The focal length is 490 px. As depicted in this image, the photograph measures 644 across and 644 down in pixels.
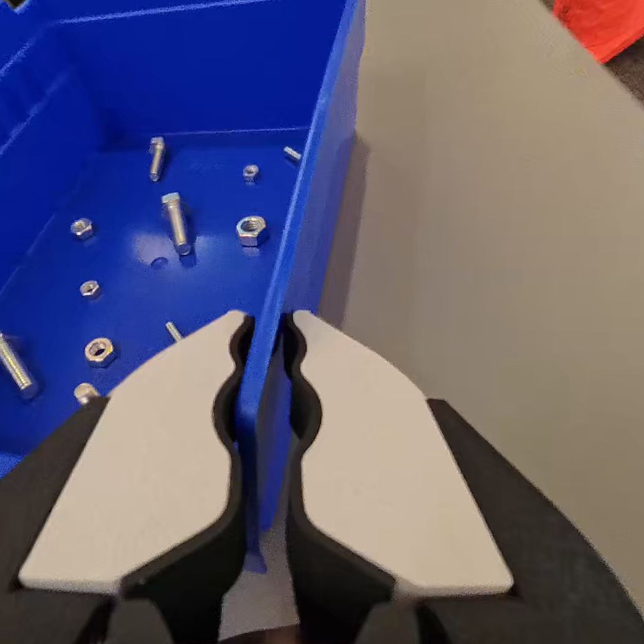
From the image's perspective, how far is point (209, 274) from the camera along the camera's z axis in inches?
10.28

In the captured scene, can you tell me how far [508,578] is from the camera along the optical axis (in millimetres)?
65

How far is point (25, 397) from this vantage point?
8.51 inches

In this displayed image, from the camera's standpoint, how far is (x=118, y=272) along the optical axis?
26.8 cm

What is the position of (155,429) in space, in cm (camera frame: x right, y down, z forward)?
(-3.0, 1.9, 8.3)

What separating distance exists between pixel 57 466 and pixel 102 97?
0.335 m

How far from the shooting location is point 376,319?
0.236 metres

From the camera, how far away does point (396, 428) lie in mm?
88

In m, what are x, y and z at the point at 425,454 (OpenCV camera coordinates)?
(0.017, 0.023, 0.083)

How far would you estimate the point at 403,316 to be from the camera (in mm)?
236

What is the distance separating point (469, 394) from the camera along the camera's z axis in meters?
0.207

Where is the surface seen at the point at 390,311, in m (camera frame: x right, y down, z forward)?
(0.031, -0.003, 0.239)

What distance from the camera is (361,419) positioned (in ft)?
0.294
